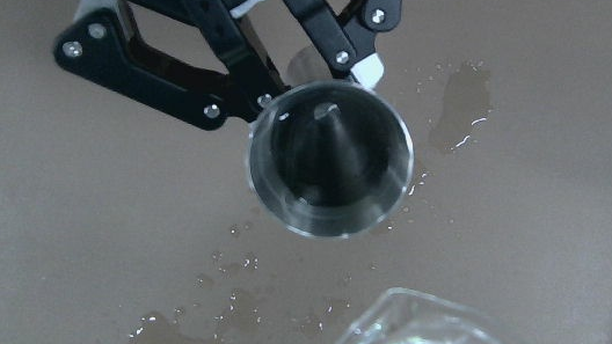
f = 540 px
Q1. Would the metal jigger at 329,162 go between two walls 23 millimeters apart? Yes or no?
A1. no

